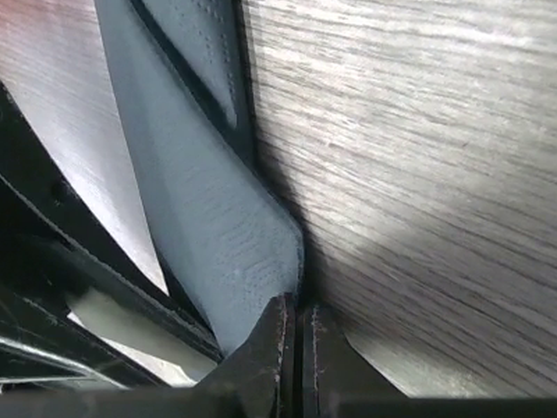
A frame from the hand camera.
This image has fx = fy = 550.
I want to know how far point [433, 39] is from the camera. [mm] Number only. 86
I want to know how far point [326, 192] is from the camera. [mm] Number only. 125
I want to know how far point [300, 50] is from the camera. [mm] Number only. 113
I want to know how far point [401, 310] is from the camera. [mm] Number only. 121
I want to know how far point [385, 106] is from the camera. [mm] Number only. 100
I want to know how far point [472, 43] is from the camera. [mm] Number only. 81
